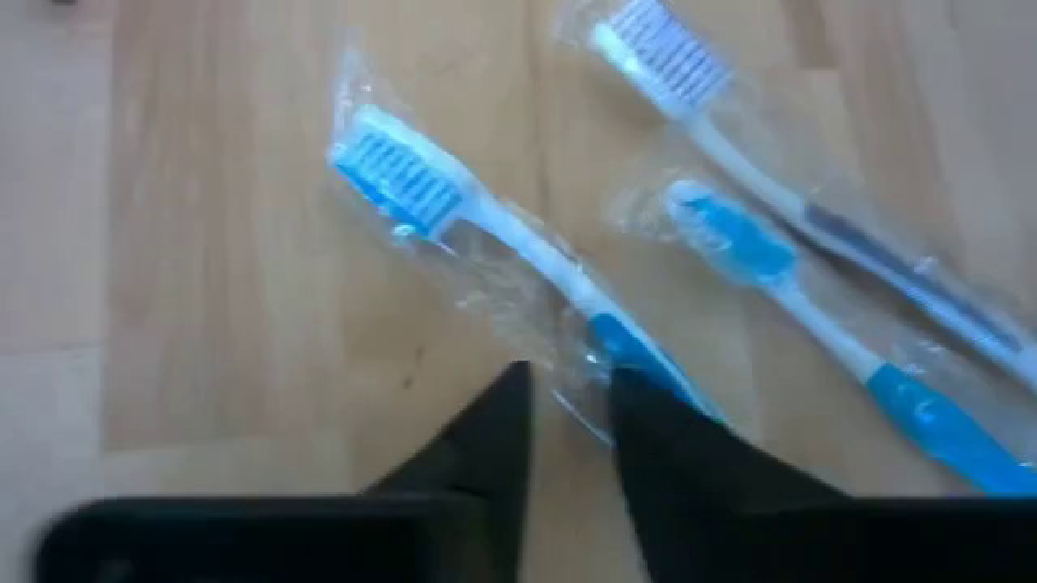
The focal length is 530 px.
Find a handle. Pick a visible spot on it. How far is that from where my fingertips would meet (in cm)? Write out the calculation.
Where the fingertips would meet: pixel (571, 387), depth: about 11.0 cm
Handle: pixel (948, 434), depth: about 10.9 cm
Forward = object depth - fingertip depth = 10.9 - 11.0 = -0.1 cm
Right of the fingertips: about 7.9 cm
Down from the fingertips: about 1.0 cm
Total distance = sqrt(forward^2 + right^2 + down^2) = sqrt((-0.1)^2 + 7.9^2 + 1.0^2) = 8.0 cm
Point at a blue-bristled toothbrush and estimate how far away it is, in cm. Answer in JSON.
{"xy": [671, 65], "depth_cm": 11.5}
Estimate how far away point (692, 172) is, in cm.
11.4
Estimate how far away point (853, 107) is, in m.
0.126
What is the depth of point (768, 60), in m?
0.124
